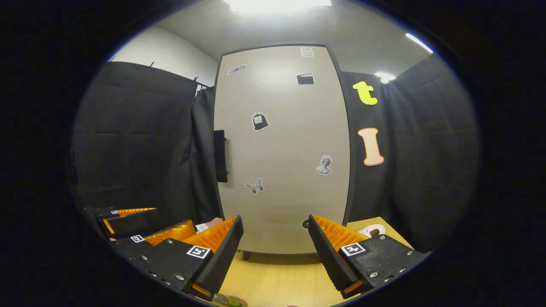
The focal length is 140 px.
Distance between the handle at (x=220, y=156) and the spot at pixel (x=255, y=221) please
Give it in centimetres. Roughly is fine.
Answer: 22 cm
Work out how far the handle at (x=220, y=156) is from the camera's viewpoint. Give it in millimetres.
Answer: 334 mm
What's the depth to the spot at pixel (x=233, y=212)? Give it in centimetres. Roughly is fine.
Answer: 35 cm
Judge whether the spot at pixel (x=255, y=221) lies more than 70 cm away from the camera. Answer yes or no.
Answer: No
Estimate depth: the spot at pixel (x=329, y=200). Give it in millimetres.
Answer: 308 mm
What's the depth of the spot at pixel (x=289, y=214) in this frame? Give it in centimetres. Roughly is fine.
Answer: 32 cm
